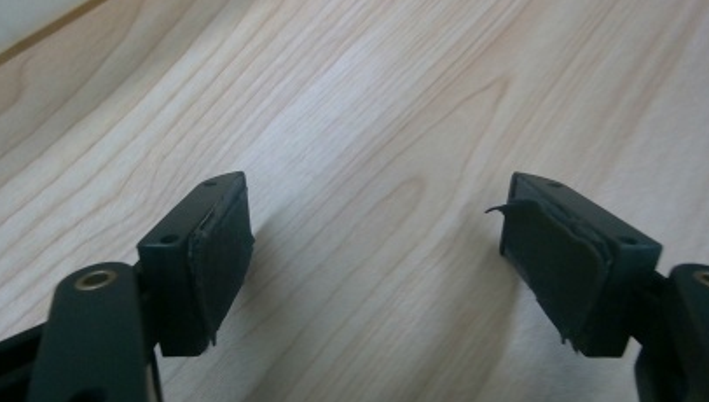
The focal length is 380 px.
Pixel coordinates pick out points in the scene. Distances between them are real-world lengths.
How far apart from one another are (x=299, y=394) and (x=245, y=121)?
0.081 metres

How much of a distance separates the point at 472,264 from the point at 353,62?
7.8 cm

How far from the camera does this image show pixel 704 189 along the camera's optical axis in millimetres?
113

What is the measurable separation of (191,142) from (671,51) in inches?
6.58

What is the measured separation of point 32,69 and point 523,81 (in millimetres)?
168

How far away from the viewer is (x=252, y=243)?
104 millimetres

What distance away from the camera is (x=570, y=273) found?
0.073 metres

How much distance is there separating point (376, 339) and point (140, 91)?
109mm

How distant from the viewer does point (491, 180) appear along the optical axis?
11.4cm

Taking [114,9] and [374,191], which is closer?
[374,191]

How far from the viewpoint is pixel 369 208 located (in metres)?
0.110

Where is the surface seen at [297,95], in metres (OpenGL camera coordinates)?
(-0.019, 0.035, -0.125)

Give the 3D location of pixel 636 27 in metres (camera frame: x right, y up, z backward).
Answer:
(0.103, 0.063, -0.139)

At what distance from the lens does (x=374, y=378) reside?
0.093 meters

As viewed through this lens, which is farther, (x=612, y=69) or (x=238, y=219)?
(x=612, y=69)

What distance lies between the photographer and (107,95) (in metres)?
0.124

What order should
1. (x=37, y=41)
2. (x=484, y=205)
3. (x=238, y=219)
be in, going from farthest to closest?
1. (x=37, y=41)
2. (x=484, y=205)
3. (x=238, y=219)

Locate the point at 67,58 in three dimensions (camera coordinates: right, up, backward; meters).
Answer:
(-0.100, 0.050, -0.130)

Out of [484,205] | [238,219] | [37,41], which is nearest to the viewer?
[238,219]

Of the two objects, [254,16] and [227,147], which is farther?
[254,16]

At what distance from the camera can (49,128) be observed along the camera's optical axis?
0.119 m

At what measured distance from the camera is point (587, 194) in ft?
0.369
